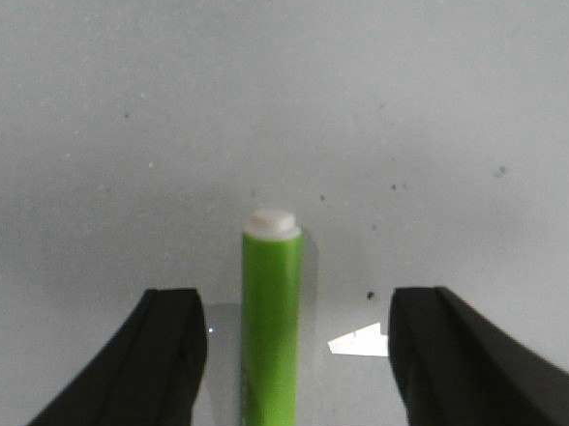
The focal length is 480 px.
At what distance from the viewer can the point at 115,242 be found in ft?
0.435

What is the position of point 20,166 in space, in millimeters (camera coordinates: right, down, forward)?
(-71, -13, 130)

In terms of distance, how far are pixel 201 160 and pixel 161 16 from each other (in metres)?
0.039

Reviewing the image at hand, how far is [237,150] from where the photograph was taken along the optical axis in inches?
5.04

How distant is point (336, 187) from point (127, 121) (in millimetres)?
59

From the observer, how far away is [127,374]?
3.16 inches

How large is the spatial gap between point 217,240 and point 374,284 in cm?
4.6

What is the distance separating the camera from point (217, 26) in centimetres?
12.3

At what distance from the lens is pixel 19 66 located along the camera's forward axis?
0.125 m

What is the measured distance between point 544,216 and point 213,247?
0.091 meters

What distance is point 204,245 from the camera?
13.3 cm

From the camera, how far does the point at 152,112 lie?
0.127 metres

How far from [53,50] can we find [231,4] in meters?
0.048

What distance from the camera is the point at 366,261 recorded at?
0.436 feet

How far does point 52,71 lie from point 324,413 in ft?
0.396

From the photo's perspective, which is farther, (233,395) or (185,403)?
(233,395)

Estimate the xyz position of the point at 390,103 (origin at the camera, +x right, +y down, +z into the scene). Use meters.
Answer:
(0.028, -0.029, 0.126)

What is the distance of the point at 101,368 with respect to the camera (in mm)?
82

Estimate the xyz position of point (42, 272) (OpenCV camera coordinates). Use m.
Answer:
(-0.067, 0.017, 0.134)

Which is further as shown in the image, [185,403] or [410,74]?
[410,74]
